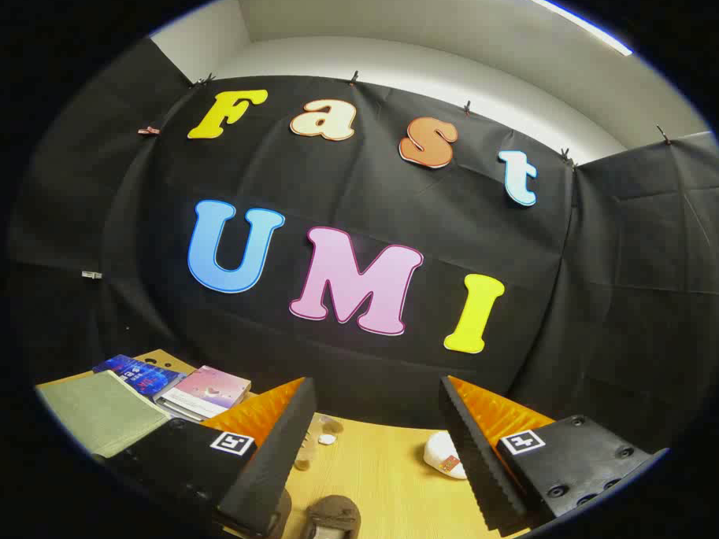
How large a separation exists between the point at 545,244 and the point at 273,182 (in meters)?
1.024

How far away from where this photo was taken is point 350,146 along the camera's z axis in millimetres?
797

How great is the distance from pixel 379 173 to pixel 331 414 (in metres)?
0.937

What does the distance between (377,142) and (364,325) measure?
0.703 metres

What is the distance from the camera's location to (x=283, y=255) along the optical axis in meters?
0.777

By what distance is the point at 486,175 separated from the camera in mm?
808

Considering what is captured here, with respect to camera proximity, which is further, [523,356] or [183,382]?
[523,356]

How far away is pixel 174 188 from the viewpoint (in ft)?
2.593

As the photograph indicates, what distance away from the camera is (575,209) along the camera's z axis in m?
0.807

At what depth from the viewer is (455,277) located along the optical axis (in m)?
0.781

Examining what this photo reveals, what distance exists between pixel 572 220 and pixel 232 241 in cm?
132.8

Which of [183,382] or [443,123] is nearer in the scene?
[183,382]

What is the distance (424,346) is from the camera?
0.766 meters

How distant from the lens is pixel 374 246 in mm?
780

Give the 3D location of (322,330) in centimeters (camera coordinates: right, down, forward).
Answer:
(-11.5, 21.1, 76.4)

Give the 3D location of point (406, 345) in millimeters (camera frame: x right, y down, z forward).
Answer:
(144, 274, 765)

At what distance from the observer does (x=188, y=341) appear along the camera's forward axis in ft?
2.550

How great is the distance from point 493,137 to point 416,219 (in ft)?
1.879

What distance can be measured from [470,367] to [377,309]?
404 mm

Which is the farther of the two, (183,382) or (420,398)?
(420,398)

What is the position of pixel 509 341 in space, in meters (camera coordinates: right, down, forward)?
(0.532, 0.294, 0.779)
